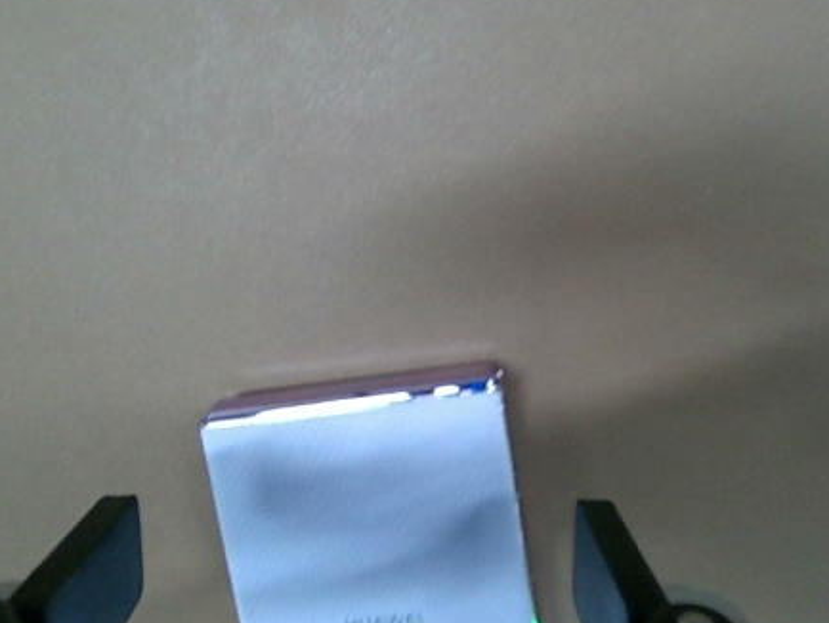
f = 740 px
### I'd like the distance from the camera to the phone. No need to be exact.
Roughly 18cm.

